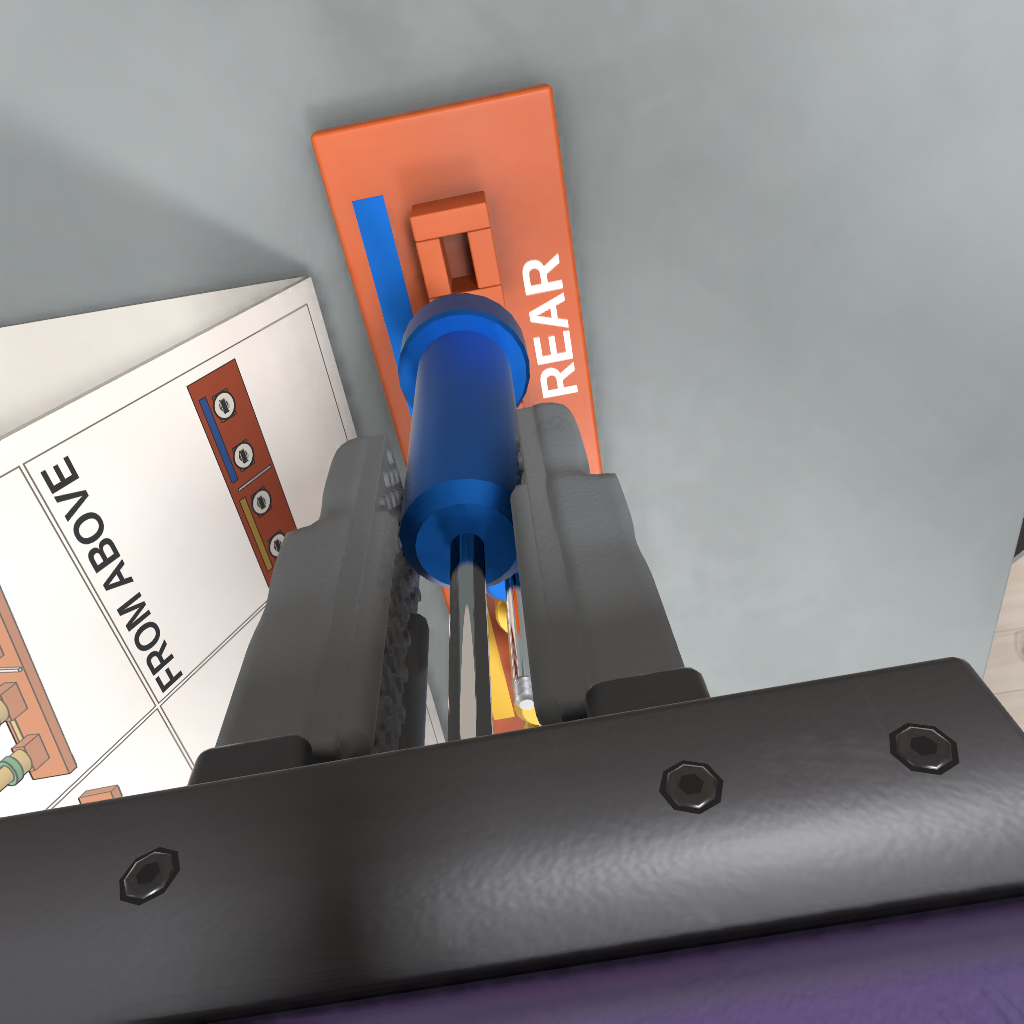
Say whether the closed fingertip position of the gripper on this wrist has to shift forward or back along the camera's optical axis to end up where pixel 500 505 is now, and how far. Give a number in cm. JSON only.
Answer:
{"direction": "back", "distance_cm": 2.1}

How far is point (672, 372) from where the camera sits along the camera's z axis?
356mm

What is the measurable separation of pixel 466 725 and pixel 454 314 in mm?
120

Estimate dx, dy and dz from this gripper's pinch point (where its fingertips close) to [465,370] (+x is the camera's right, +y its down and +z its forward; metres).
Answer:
(-0.001, -0.025, 0.018)

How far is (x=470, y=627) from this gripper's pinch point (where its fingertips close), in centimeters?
4.6

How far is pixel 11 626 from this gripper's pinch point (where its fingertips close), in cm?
16.1

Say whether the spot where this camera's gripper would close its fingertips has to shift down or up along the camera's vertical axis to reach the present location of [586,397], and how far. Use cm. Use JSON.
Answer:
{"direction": "up", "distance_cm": 4.5}

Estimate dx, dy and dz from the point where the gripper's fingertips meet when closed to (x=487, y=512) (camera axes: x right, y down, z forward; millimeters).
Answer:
(5, 6, -21)

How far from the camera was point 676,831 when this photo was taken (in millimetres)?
57

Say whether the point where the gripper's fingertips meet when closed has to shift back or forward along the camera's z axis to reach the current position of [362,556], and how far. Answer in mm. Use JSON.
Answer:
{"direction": "back", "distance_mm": 41}

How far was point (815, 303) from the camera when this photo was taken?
34.3 centimetres

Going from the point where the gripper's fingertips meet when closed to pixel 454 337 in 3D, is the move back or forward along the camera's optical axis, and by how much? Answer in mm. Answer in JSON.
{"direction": "forward", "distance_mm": 36}

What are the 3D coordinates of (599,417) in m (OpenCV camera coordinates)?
(0.041, -0.045, 0.366)

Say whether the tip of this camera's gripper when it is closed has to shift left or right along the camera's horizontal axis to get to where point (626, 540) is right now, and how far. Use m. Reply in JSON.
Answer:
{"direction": "right", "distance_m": 0.024}

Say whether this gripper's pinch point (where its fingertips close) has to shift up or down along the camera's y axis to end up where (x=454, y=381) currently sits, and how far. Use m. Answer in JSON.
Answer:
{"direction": "up", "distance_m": 0.022}

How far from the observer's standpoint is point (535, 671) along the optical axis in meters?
0.089

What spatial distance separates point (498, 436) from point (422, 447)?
0.015 meters

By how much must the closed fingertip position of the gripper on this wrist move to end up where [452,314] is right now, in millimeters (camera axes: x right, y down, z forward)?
(-5, -43, 37)

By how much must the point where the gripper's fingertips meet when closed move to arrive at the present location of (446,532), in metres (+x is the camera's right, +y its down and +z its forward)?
(-0.002, 0.009, -0.020)
